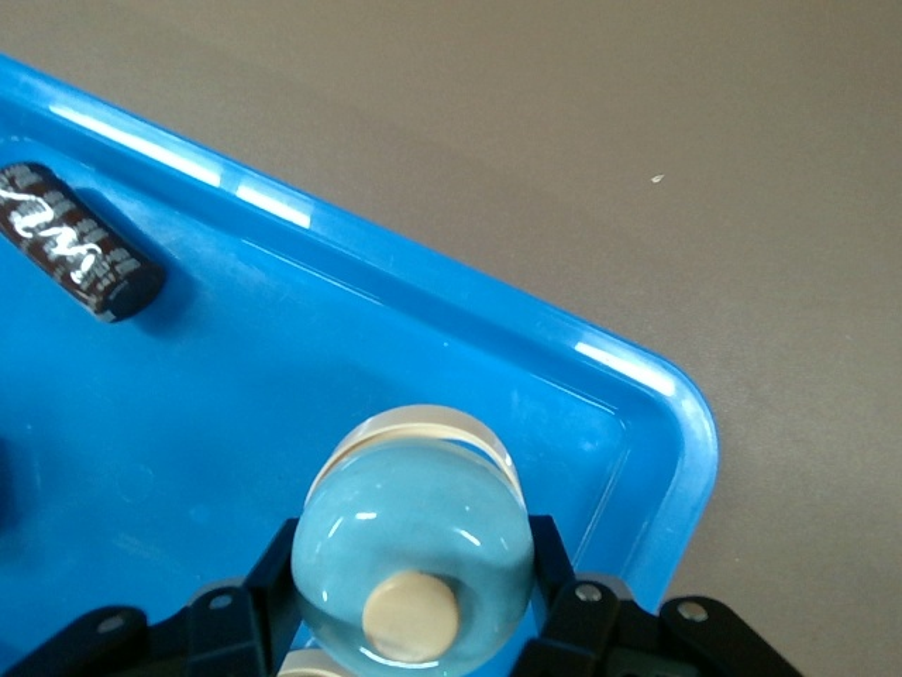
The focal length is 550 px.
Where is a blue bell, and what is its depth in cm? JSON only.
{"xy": [424, 507], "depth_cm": 11.4}
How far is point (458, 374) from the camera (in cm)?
21.6
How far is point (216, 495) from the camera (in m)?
0.22
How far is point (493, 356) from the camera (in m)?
0.21
